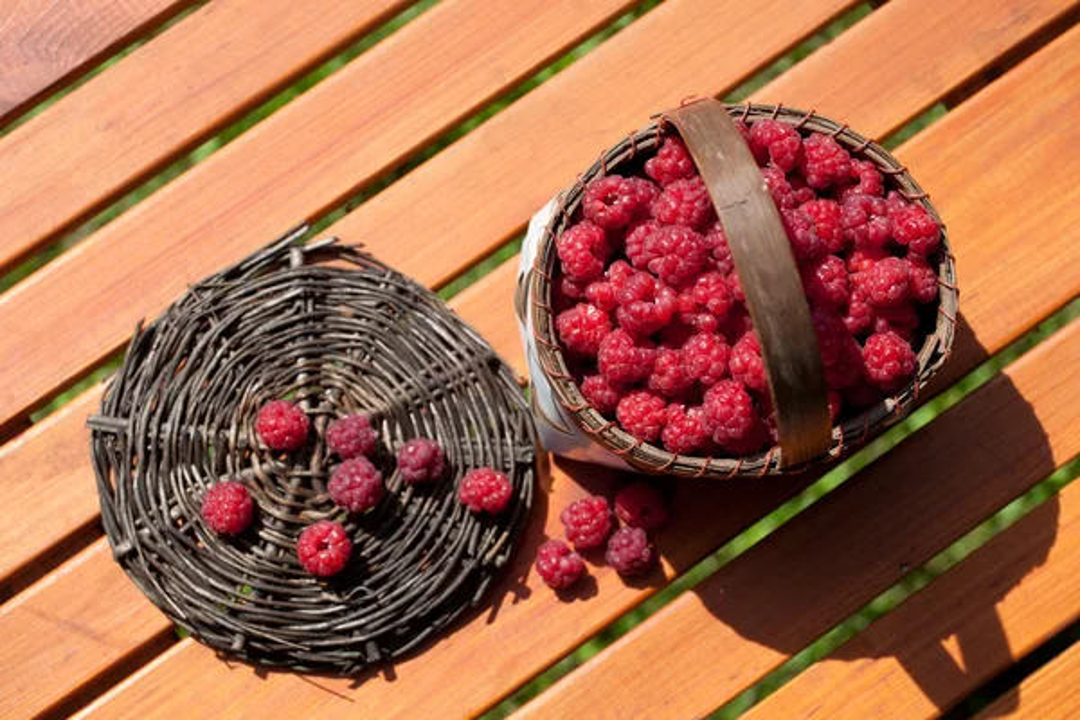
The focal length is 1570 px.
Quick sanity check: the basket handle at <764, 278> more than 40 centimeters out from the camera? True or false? true
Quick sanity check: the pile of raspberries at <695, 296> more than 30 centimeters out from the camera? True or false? true
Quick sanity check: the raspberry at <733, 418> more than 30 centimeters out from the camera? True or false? true
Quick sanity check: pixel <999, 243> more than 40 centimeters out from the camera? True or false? true
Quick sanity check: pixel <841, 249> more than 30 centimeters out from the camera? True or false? true
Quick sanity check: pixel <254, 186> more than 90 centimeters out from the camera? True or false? false
